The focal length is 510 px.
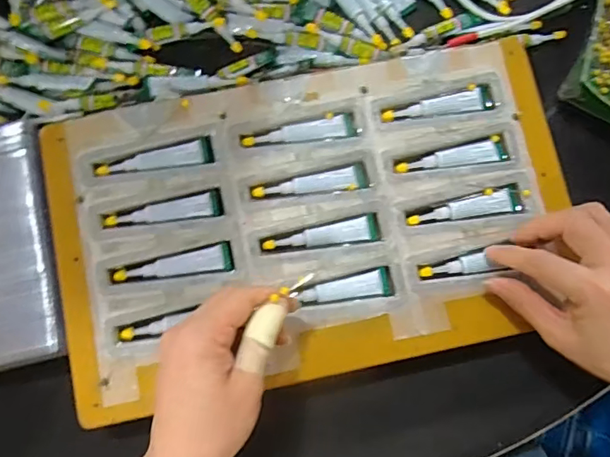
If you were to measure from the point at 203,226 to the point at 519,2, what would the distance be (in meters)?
0.348

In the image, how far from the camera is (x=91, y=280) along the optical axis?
370mm

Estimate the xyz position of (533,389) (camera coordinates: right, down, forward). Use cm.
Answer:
(18.3, 12.9, 40.5)

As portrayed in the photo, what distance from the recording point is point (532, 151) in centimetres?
39.8

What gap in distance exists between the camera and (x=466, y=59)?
0.407 meters

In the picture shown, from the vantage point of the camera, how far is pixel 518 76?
16.02 inches

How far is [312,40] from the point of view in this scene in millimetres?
437

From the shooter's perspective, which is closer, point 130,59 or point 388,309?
point 388,309

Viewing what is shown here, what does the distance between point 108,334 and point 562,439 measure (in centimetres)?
61.9

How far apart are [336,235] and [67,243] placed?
0.199 m

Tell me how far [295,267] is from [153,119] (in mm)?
158

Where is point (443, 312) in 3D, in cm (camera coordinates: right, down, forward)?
(10.1, 6.2, 37.0)

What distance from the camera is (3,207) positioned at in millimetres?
398

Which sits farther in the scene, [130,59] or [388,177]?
[130,59]

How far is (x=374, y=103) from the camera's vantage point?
0.398 meters

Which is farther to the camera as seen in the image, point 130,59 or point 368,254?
point 130,59

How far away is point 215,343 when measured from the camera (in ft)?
0.922

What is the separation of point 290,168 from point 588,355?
0.241m

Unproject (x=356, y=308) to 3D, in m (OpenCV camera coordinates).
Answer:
(0.038, 0.059, 0.373)

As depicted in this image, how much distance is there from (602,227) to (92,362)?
0.356 metres

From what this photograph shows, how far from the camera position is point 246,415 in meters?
0.285
